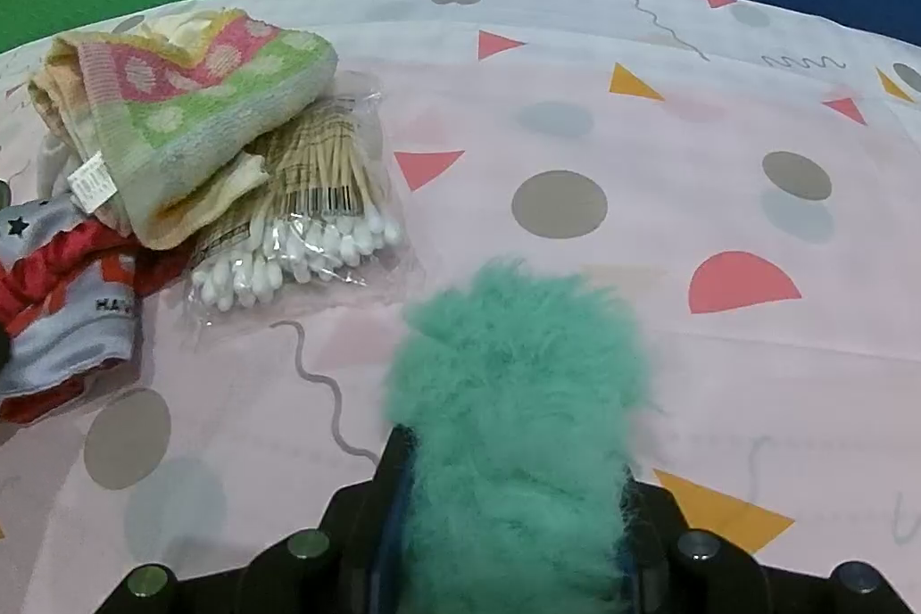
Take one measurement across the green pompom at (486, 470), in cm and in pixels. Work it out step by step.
Physical size ≈ 4.0 cm
Opposite edges: (410, 460), (624, 489)
Apparent size = sqrt((624 - 410)^2 + (489 - 460)^2) = 216 px
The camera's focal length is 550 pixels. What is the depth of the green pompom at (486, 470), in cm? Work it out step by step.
Depth = focal length * physical size / apparent size = 550 * 4.0 / 216 = 10.2 cm
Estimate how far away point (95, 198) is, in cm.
12.2
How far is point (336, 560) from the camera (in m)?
0.073
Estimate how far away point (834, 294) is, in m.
0.155
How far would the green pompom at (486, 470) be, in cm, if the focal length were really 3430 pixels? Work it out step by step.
Depth = focal length * physical size / apparent size = 3430 * 4.0 / 216 = 63.5 cm
